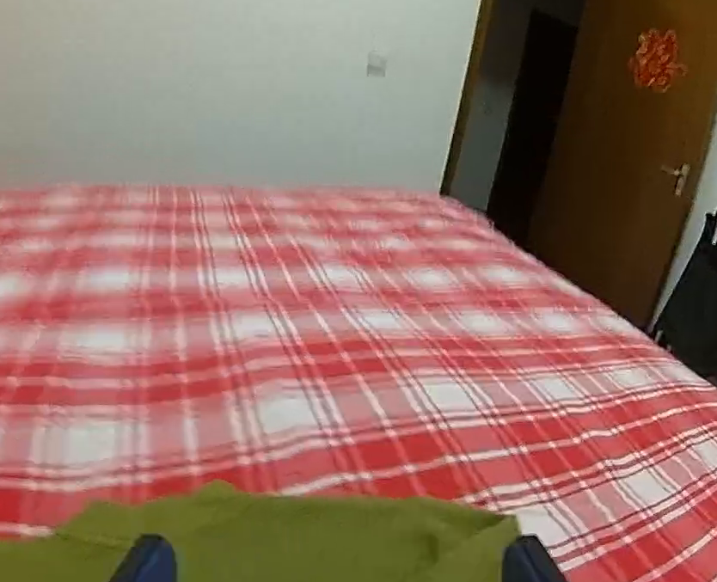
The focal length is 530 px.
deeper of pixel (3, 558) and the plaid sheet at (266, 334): The plaid sheet at (266, 334)
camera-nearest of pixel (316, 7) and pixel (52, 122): Pixel (52, 122)
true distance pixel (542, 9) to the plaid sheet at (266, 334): 427.5 cm
